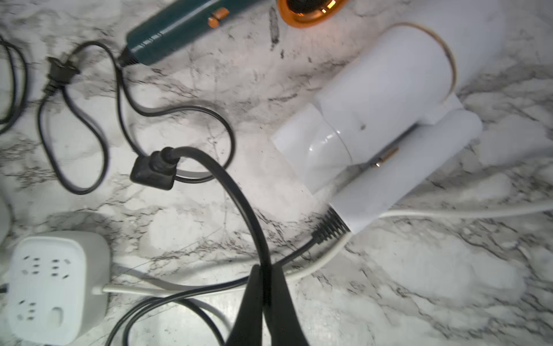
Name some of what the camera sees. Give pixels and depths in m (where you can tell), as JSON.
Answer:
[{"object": "white folded blow dryer", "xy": [389, 119], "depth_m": 0.133}, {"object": "held black cord", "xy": [238, 197]}]

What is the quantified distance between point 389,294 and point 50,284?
0.333 meters

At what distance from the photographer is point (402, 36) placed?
0.129 m

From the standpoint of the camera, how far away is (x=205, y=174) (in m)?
0.213

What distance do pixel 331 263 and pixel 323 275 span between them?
0.49 inches

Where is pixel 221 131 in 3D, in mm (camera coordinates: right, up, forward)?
(-53, 38, 214)

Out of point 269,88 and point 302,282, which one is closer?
point 302,282

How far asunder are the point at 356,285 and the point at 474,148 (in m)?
0.153

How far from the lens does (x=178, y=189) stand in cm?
21.6

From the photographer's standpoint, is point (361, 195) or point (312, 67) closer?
point (361, 195)

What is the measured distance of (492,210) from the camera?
16.0 centimetres

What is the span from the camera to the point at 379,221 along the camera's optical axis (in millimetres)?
177

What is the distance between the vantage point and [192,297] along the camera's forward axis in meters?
0.202

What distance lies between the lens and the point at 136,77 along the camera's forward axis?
241mm

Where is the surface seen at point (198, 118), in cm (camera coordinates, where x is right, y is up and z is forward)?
(-8.1, 5.2, 22.0)

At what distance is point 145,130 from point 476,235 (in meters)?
0.344

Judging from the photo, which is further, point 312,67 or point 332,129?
point 312,67

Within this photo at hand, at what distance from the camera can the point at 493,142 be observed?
167 millimetres
